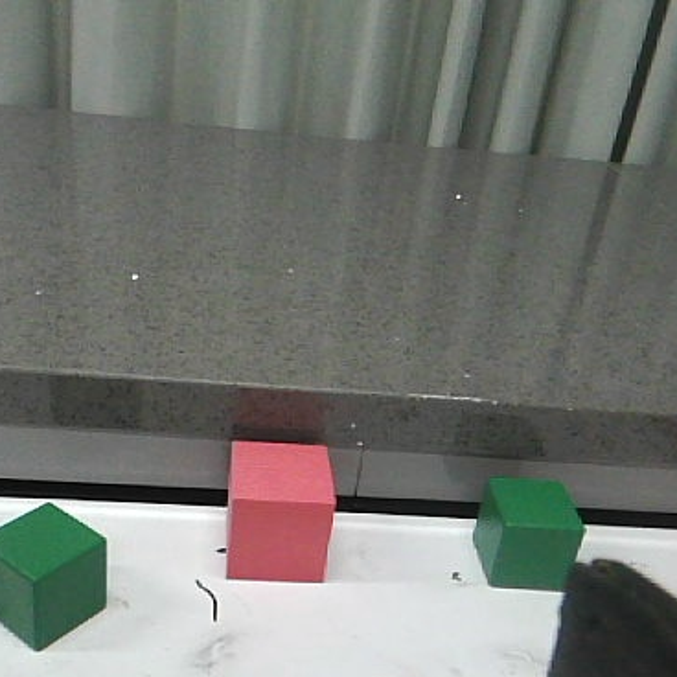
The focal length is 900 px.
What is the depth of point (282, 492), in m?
0.515
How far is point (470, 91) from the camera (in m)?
1.105
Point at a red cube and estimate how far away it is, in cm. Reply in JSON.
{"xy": [280, 510], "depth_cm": 51.0}
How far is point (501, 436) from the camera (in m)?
0.575
